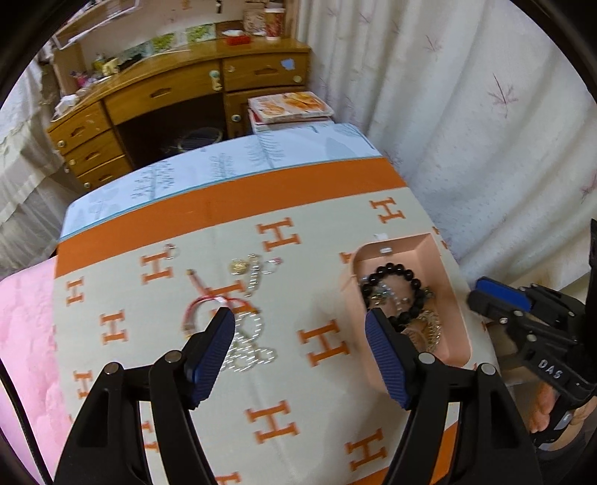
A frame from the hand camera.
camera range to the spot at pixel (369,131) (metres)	0.549
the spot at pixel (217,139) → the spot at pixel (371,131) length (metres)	0.827
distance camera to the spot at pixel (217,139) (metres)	1.030
